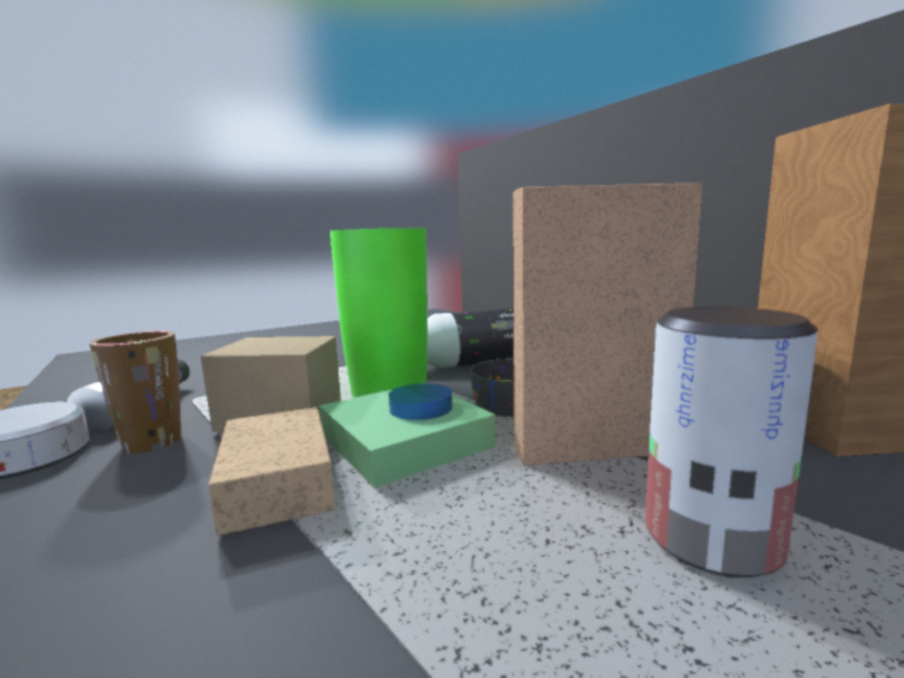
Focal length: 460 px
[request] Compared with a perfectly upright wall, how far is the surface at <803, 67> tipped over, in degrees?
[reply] about 0°
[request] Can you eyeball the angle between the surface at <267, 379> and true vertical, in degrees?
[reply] about 0°
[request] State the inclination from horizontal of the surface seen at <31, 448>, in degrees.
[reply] about 90°
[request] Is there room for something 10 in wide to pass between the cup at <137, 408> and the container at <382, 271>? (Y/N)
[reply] N
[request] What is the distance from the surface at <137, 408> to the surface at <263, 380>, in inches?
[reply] about 4 in
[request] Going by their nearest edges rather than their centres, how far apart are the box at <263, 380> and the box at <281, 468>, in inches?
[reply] about 1 in
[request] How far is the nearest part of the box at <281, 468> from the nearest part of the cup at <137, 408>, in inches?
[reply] about 3 in
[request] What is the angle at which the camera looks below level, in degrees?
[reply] about 12°
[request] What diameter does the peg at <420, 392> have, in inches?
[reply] about 2 in
